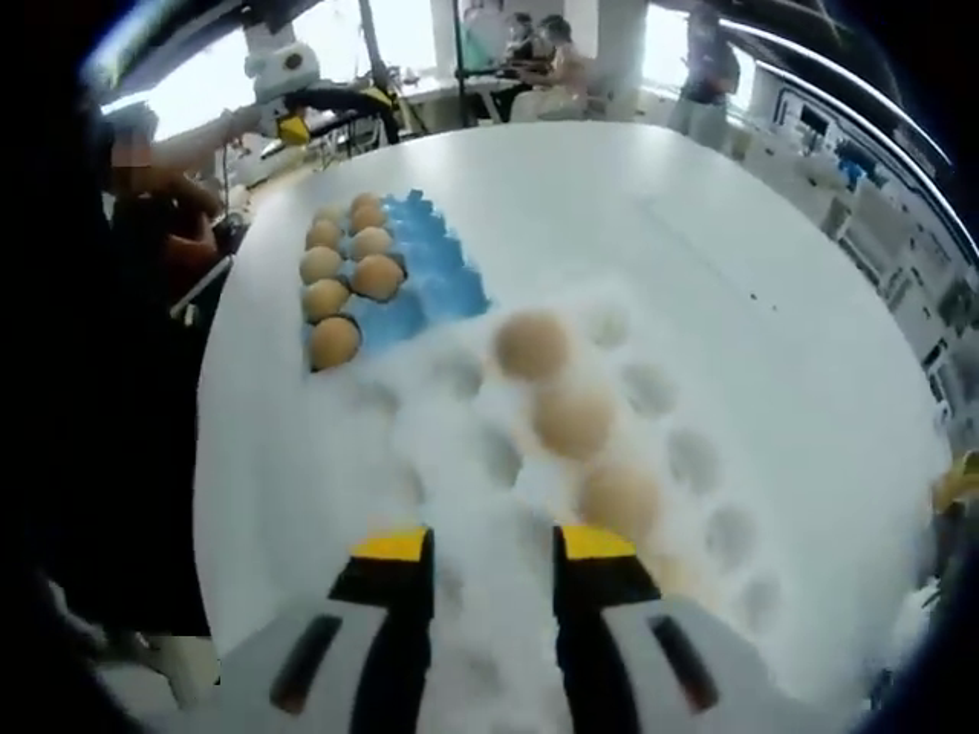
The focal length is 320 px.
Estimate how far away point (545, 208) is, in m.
0.33
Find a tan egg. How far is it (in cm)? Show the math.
Pixel: (531, 337)
Opposite edges: (496, 348), (568, 343)
Apparent size = sqrt((568 - 496)^2 + (348 - 343)^2) = 72 px
Actual size ≈ 4.1 cm
Depth = focal length * actual size / apparent size = 320 * 4.1 / 72 = 18.2 cm
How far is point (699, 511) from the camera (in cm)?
13.5
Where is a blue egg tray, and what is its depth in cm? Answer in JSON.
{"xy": [444, 291], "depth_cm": 22.5}
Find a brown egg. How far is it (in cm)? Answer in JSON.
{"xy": [325, 297], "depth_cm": 20.4}
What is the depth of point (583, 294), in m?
0.22
